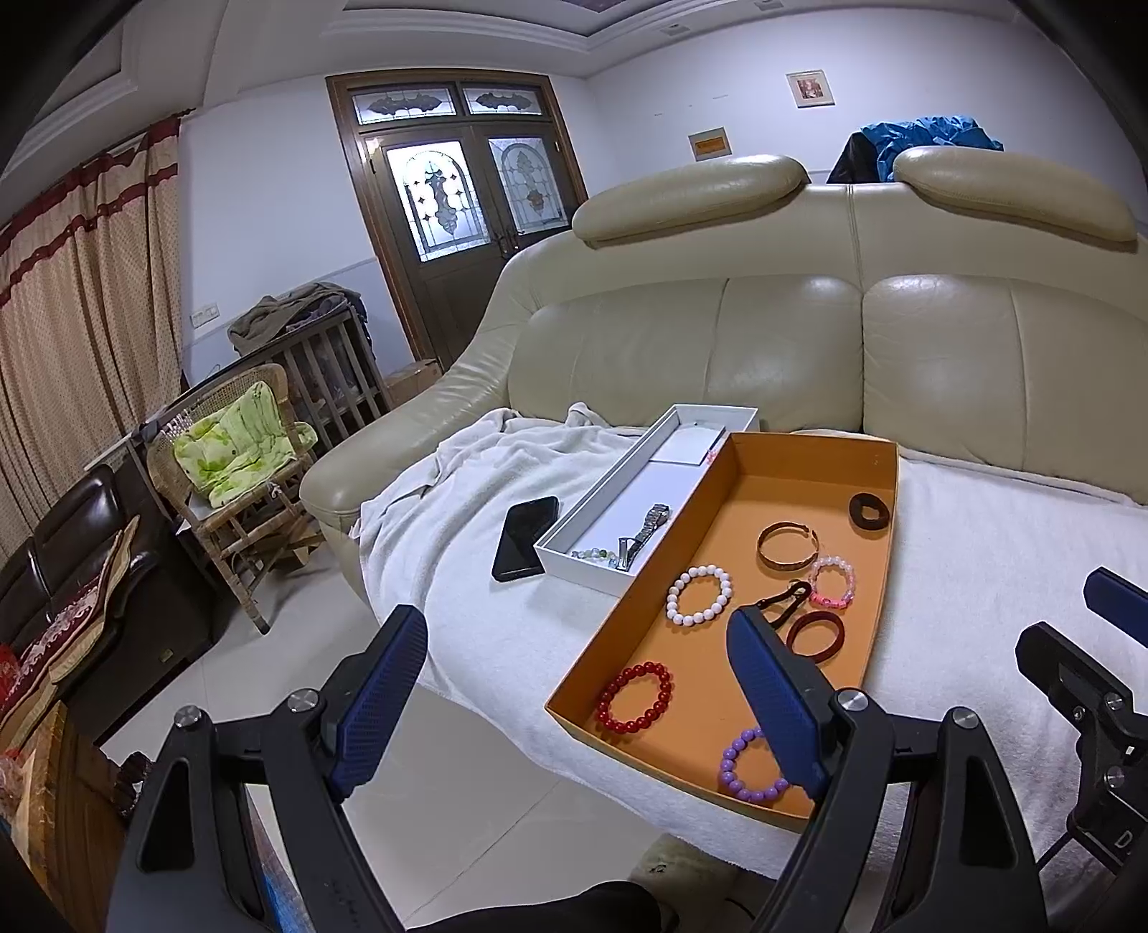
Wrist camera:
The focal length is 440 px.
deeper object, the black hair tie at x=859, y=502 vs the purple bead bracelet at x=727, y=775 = The black hair tie.
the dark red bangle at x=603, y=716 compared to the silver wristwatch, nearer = The dark red bangle.
